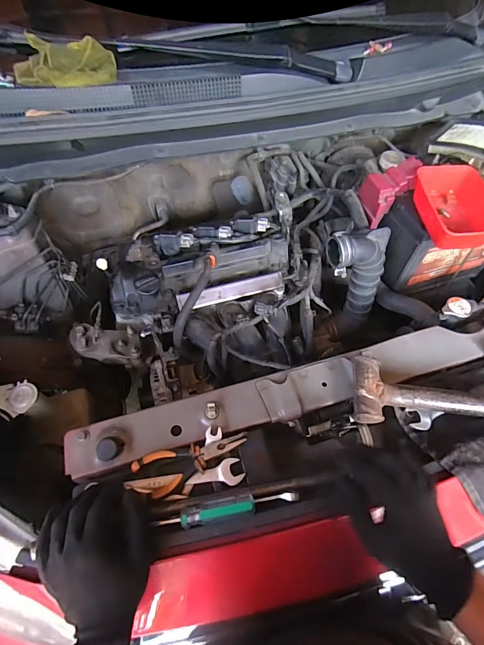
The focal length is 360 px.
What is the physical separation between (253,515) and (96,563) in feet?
0.58

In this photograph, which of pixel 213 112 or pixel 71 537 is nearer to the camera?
pixel 71 537

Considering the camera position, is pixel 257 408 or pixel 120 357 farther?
pixel 120 357

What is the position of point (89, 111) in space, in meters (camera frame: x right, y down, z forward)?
(-0.260, -0.359, 0.603)

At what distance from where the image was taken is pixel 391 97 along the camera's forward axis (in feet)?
2.41

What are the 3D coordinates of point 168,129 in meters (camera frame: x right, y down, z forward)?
(-0.132, -0.347, 0.637)

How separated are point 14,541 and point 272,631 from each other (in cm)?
33.4

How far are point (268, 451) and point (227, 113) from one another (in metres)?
0.59

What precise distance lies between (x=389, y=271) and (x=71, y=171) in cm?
68.1

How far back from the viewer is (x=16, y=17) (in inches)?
57.96

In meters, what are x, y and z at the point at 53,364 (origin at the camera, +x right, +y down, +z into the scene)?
(-0.398, 0.090, 0.753)

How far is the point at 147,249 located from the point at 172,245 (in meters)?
0.06

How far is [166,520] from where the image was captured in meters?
0.43

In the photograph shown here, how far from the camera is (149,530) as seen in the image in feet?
1.34

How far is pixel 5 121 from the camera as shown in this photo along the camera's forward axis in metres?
0.59

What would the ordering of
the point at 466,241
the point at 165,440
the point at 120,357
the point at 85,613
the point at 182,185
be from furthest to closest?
the point at 182,185 → the point at 120,357 → the point at 466,241 → the point at 165,440 → the point at 85,613

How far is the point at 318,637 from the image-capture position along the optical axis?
0.40 meters

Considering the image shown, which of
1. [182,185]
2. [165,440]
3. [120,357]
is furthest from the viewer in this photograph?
[182,185]

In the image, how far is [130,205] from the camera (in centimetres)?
92.4

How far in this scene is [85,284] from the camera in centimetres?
98.3

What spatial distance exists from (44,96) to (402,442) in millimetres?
800

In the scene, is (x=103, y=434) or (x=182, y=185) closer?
(x=103, y=434)

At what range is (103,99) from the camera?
1.998ft
